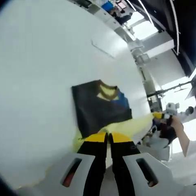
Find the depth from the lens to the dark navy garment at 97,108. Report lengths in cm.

Close to 29.5 cm.

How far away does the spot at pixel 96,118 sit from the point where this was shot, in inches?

The spot at pixel 96,118 sits about 10.8 in away.

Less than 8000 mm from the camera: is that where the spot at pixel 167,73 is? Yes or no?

yes

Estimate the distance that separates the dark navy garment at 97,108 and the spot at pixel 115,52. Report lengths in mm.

I get 507 mm.

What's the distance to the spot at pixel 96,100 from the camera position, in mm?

The camera is 306 mm from the spot at pixel 96,100.

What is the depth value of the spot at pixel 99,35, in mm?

I'd estimate 518 mm.

